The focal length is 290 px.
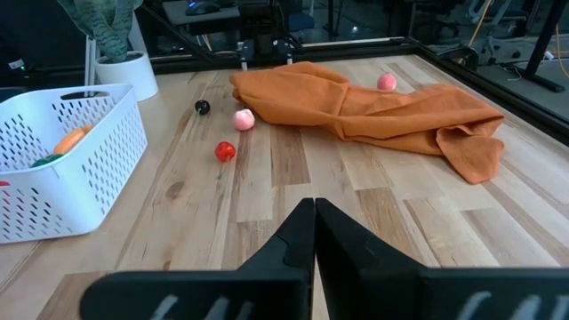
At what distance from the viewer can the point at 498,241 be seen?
247mm

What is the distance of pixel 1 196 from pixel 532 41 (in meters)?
4.88

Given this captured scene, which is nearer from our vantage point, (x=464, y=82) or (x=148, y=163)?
(x=148, y=163)

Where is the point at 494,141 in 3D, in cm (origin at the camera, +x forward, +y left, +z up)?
(32.0, -23.3, 2.1)

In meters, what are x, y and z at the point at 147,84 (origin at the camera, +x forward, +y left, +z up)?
(0.570, 0.275, 0.150)

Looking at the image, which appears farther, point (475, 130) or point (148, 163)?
point (148, 163)

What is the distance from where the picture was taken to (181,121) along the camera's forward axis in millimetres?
479

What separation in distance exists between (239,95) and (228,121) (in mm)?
47

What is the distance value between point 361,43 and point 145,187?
665 mm

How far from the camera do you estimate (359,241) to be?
0.233ft

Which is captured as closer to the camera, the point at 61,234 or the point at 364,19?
the point at 61,234

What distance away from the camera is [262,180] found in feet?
1.10

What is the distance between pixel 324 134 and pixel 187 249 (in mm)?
236

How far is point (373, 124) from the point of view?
36.0 cm

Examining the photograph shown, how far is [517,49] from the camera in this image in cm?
361.6

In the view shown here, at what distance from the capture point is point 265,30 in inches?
26.13

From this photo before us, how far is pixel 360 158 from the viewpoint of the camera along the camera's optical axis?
357 mm

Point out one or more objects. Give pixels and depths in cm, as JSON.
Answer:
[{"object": "small dark berry", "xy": [203, 108], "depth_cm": 48.7}, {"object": "pink ball", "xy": [243, 119], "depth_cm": 42.5}]
